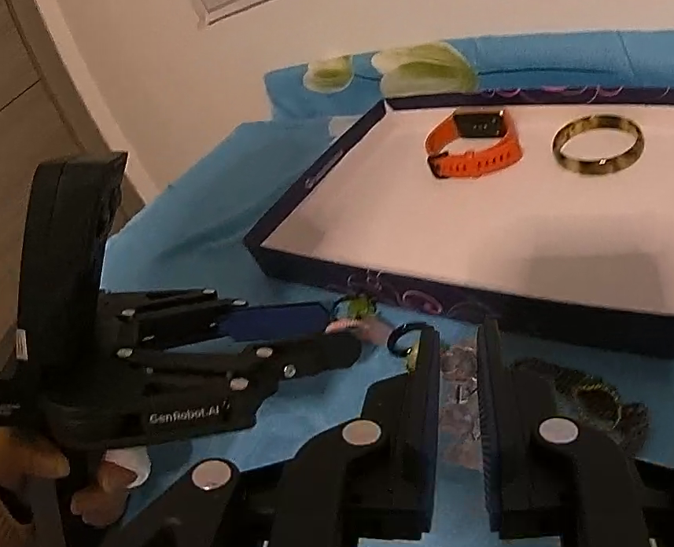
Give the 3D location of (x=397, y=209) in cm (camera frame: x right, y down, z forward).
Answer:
(4.1, -4.3, 32.2)

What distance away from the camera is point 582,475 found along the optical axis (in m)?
0.064

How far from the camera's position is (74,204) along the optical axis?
0.490 feet

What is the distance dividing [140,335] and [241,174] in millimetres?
294

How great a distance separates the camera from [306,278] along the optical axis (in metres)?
0.300

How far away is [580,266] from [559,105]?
0.145m

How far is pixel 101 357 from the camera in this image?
17.6cm

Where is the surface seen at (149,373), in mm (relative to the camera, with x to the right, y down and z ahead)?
(-73, 39, 173)

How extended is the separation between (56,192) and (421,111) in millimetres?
310

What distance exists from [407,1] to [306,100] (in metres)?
0.201

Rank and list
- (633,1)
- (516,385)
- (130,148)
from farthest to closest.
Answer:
(130,148) → (633,1) → (516,385)

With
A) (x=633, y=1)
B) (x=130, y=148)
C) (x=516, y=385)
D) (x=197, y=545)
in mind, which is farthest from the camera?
(x=130, y=148)

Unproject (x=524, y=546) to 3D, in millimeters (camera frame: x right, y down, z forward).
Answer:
(60, 101, 145)

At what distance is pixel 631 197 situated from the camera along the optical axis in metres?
0.230

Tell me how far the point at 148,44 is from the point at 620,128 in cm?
87.7

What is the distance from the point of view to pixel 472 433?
12.2 cm

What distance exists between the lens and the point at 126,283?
42.7 cm

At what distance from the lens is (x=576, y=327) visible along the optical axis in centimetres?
18.1

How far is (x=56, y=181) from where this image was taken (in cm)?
14.6

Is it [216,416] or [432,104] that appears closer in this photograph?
[216,416]

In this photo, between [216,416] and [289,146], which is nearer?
[216,416]

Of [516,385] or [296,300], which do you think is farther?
[296,300]

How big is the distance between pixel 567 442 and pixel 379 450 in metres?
0.032
